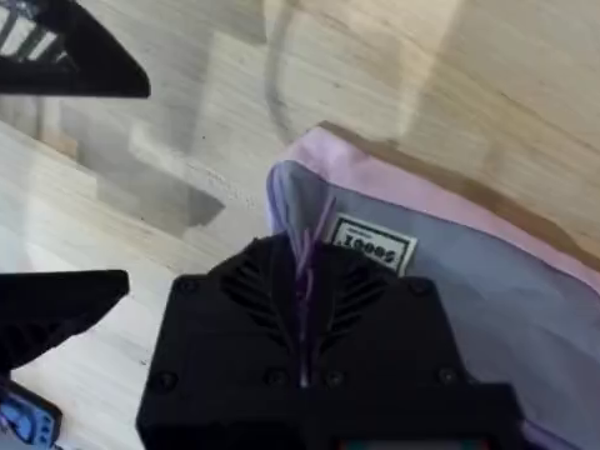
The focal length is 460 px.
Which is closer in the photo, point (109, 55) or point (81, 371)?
point (109, 55)

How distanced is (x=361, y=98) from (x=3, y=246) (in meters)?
0.310

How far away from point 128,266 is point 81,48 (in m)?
0.223

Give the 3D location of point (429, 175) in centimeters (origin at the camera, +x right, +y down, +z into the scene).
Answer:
(6.7, -2.6, 23.5)

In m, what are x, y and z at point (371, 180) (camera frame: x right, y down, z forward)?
(0.035, -0.021, 0.220)

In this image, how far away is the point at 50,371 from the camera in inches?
17.02

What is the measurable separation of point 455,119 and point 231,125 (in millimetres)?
118

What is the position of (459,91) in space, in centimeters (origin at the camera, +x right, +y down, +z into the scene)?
(7.4, -6.2, 21.2)

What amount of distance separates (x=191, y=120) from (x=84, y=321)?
12.1cm

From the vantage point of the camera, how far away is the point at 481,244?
20.8 centimetres

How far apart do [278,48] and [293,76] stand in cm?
1.6

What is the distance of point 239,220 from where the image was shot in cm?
28.4

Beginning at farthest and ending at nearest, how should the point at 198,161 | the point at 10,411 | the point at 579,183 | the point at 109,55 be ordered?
1. the point at 10,411
2. the point at 198,161
3. the point at 579,183
4. the point at 109,55

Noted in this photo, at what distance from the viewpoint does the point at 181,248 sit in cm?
30.9

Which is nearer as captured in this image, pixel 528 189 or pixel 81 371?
pixel 528 189

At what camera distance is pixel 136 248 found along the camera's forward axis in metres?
0.321

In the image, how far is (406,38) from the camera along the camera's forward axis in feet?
0.681

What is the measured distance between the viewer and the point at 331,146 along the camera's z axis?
0.227 meters

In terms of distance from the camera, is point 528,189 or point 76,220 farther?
point 76,220

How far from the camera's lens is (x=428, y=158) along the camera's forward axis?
231 millimetres

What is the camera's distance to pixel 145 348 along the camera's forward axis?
372mm

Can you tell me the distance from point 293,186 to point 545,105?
11.9 centimetres

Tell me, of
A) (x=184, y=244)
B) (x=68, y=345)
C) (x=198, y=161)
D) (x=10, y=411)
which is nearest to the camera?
(x=198, y=161)
